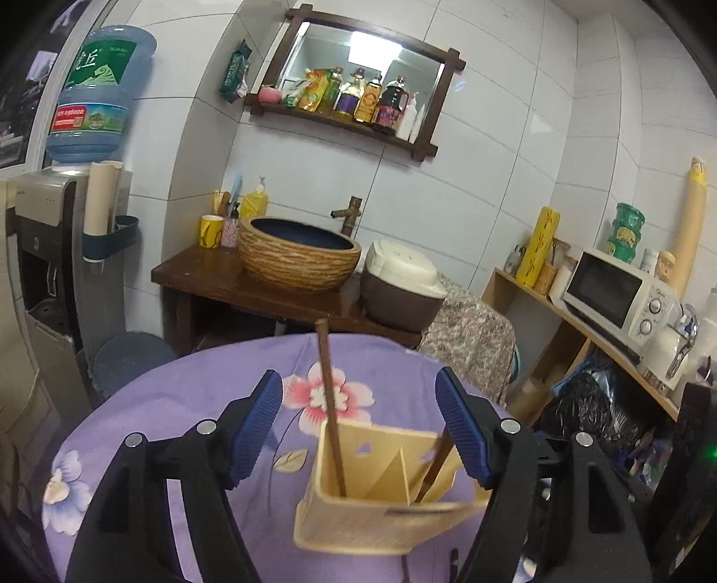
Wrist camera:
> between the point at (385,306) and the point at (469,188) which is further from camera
The point at (469,188).
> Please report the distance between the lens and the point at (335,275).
~754 mm.
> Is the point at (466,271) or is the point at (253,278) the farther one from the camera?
The point at (466,271).
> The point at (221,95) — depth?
~590 mm.
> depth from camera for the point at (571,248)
~923 mm.
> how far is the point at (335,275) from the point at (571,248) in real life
~1016 mm.
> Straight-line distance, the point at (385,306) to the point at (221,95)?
~824 mm.
